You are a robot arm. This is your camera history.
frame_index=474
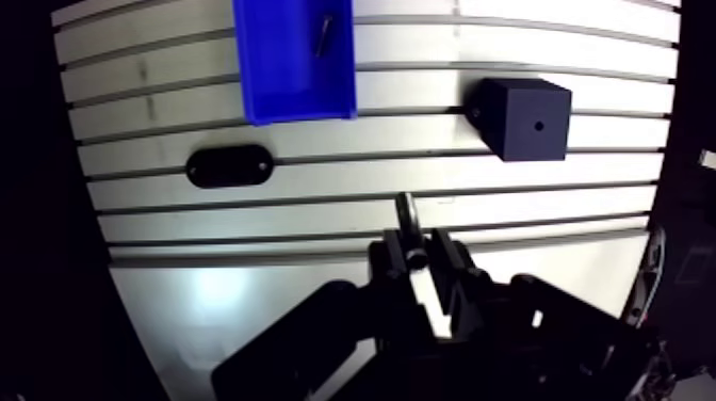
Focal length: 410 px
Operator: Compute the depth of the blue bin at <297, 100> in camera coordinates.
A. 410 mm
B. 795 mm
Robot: A. 410 mm
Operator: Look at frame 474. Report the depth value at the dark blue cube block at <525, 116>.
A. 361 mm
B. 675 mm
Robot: A. 361 mm
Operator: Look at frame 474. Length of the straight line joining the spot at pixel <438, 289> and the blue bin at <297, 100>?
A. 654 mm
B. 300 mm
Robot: B. 300 mm
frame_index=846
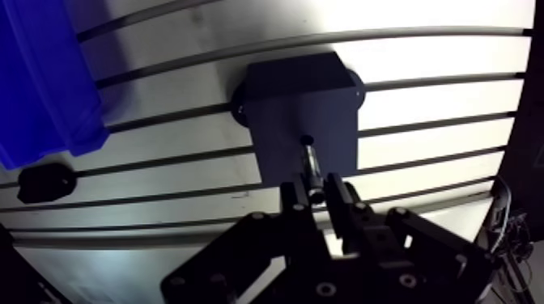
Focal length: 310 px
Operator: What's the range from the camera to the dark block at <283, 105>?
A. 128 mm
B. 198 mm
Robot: B. 198 mm
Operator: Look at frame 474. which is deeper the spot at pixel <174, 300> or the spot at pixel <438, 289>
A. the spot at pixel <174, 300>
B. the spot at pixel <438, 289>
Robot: A. the spot at pixel <174, 300>
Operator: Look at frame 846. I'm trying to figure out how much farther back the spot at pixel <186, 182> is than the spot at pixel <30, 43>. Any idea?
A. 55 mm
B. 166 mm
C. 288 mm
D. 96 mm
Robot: B. 166 mm
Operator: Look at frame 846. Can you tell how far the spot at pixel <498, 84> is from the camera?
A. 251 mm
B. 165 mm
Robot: A. 251 mm
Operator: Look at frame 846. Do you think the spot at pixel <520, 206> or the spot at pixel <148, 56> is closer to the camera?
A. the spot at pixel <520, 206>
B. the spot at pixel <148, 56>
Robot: B. the spot at pixel <148, 56>
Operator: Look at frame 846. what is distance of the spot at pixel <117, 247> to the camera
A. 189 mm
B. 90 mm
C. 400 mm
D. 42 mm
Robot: C. 400 mm
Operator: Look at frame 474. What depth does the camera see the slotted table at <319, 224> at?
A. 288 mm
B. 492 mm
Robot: B. 492 mm
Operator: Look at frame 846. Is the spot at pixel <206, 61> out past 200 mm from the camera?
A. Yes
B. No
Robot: A. Yes
